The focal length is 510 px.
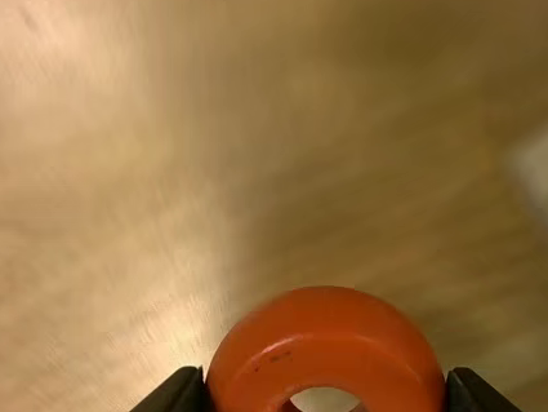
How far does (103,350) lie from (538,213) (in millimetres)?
119

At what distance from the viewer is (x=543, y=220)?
0.412 ft

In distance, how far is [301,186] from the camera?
129mm

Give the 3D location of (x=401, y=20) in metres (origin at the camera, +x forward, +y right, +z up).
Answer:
(0.125, 0.032, 0.046)

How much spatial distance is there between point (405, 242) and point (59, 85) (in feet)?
0.314

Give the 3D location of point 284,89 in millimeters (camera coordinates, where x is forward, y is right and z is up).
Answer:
(128, 3, 29)

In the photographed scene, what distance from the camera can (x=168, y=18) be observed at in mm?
128

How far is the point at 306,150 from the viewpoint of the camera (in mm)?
128

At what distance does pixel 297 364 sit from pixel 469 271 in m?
0.066

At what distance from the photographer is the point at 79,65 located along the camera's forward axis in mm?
131

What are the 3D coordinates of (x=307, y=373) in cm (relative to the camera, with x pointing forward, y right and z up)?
(8.3, 0.6, -2.8)

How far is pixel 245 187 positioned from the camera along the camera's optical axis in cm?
13.0

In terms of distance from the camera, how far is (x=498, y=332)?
0.128 metres

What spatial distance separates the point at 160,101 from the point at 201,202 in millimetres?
27

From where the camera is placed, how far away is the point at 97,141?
132 millimetres

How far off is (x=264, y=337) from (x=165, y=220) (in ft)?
0.185

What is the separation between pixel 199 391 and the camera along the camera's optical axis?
0.292 ft
